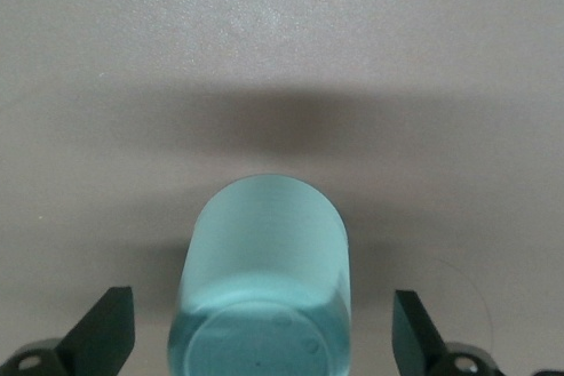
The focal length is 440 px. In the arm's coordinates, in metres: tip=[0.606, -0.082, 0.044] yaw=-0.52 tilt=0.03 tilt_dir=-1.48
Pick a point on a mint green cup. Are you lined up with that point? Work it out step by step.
Mint green cup: pixel (260, 304)
Going straight down, the gripper lands at: (267, 301)
Error right in the picture: about 0.000 m
Error up in the picture: about 0.018 m
Picture right, in the arm's axes = (cos(yaw), sin(yaw)) = (cos(-0.52), sin(-0.52)) = (0.868, -0.497)
Picture up, in the arm's axes = (-sin(yaw), cos(yaw)) = (0.497, 0.868)
Move = error right * picture right + error up * picture up = 0.000 * (0.868, -0.497) + 0.018 * (0.497, 0.868) = (0.009, 0.016) m
New position = tip + move = (0.606, -0.082) + (0.009, 0.016) = (0.615, -0.066) m
Length of the move = sqrt(0.009^2 + 0.016^2) = 0.018 m
Lined up (within 0.02 m)? 0.018 < 0.02, so yes
